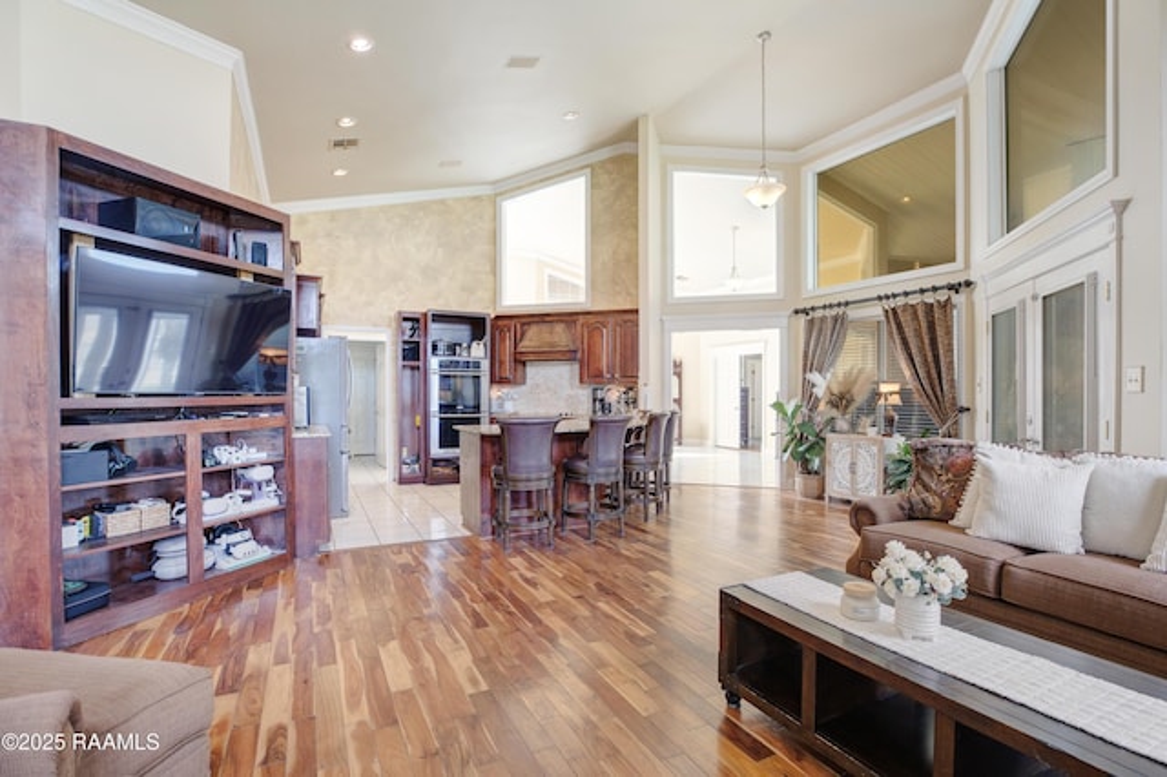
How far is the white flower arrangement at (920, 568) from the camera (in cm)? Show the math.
Endpoints: (873, 565), (967, 592)
Physical size ~ 30.7 cm
Size in the image = sqrt((967 - 873)**2 + (592 - 565)**2) = 98 px
Focal length ~ 570 px
Depth = focal length * physical size / size in the image = 570 * 30.7 / 98 = 178.6 cm
